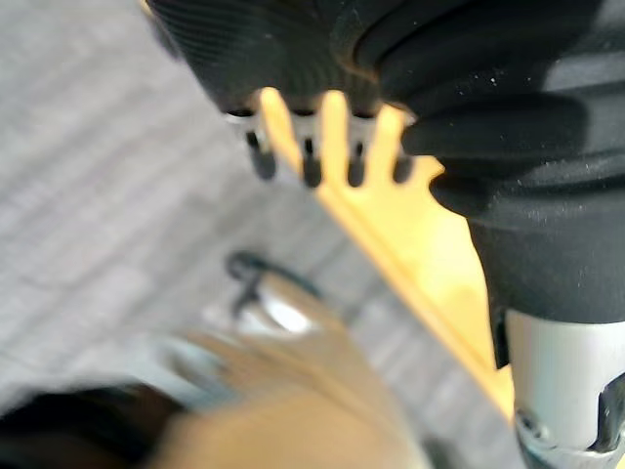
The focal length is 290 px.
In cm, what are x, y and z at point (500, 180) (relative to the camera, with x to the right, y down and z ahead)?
(3.7, -1.3, 6.1)

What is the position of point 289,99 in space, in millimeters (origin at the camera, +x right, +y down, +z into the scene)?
(-11, -50, 103)

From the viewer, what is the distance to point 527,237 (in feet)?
0.207

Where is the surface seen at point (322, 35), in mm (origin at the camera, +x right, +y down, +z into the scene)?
(1, -50, 72)

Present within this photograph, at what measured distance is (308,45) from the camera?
0.076m

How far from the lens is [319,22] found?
0.067m

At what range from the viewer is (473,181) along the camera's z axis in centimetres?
6.7

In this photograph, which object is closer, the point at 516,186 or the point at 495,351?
the point at 516,186

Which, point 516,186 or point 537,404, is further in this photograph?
point 537,404

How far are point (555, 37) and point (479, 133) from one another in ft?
0.053

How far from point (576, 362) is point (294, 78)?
11.0 cm

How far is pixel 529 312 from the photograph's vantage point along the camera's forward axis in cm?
7.6

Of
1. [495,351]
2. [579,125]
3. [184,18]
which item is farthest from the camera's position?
[495,351]

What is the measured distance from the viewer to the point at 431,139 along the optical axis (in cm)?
6.4

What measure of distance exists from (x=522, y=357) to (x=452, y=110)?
2.85 inches

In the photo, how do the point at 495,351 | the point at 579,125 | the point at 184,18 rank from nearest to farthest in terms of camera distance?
the point at 579,125 < the point at 184,18 < the point at 495,351

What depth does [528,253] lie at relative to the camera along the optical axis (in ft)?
0.215

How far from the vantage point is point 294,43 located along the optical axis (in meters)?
0.075

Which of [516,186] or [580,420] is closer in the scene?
[516,186]

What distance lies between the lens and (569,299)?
66 millimetres

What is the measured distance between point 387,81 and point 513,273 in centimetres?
5.4

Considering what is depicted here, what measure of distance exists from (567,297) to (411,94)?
0.057 metres

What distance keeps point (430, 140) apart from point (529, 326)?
56 millimetres
